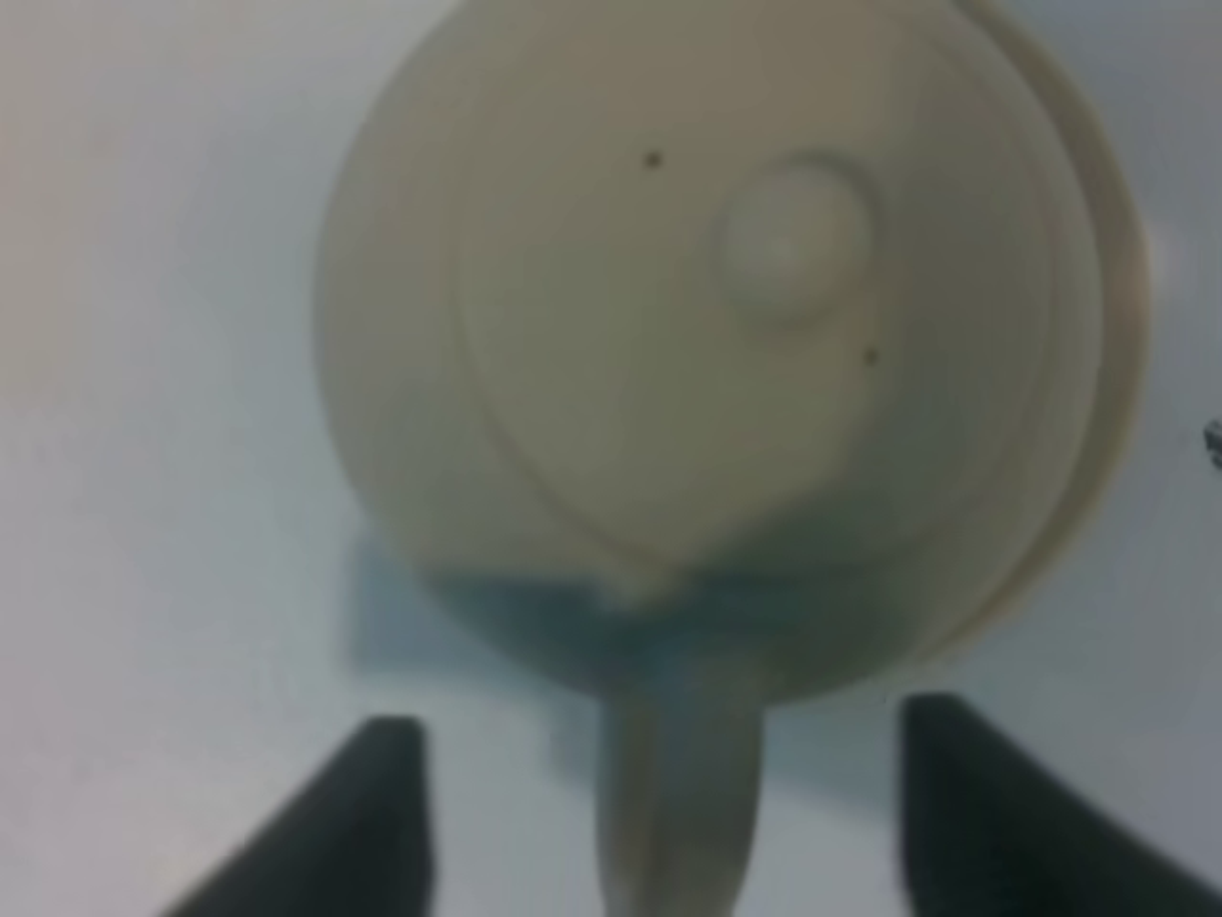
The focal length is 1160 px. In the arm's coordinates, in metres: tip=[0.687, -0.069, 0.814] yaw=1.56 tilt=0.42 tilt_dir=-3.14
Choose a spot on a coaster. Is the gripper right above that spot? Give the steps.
Coaster: at (1127, 287)
Spot straight below the gripper: (623, 677)
Error right in the picture ≈ 0.073 m
Error up in the picture ≈ 0.056 m
Picture right, in the arm's axes = (cos(yaw), sin(yaw)) = (cos(1.56), sin(1.56)) = (0.011, 1.000)
Picture up, in the arm's axes = (-sin(yaw), cos(yaw)) = (-1.000, 0.011)
Move = error right * picture right + error up * picture up = 0.073 * (0.011, 1.000) + 0.056 * (-1.000, 0.011) = (-0.055, 0.074) m
Goal = tip + move = (0.687, -0.069) + (-0.055, 0.074) = (0.632, 0.005) m
Distance to move = sqrt((-0.055)^2 + 0.074^2) = 0.092 m
Lined up (within 0.02 m)? 0.092 >= 0.02, so no
